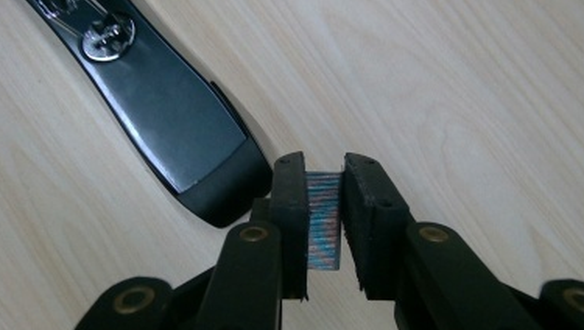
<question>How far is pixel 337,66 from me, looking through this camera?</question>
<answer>approximately 7.1 inches</answer>
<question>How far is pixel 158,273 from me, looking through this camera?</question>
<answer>approximately 7.0 inches</answer>
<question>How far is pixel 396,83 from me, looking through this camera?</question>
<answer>approximately 7.1 inches</answer>
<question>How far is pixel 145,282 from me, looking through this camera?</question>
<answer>approximately 2.4 inches</answer>
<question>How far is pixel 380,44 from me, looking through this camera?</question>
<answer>approximately 7.2 inches</answer>
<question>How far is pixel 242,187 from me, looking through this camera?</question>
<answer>approximately 6.6 inches</answer>
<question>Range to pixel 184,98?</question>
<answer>approximately 6.5 inches</answer>
